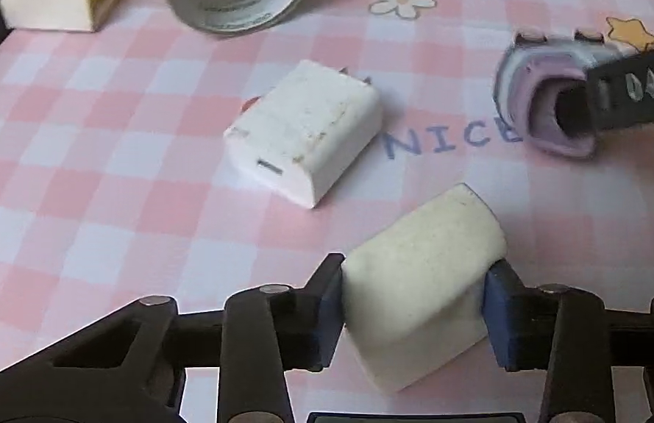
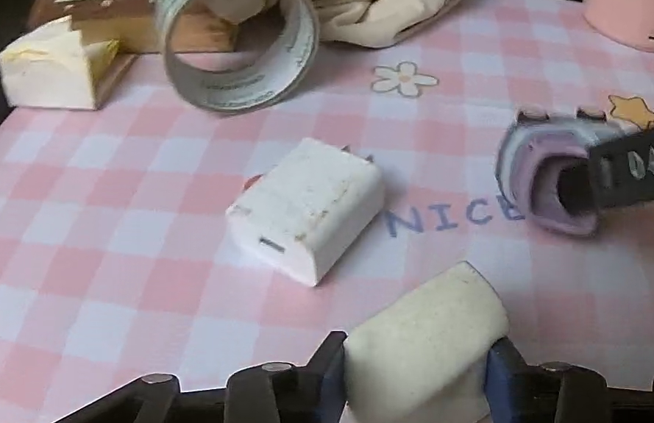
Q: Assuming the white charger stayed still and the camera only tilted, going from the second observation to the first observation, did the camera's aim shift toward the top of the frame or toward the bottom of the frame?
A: toward the bottom of the frame
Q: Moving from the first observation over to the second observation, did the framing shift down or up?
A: up
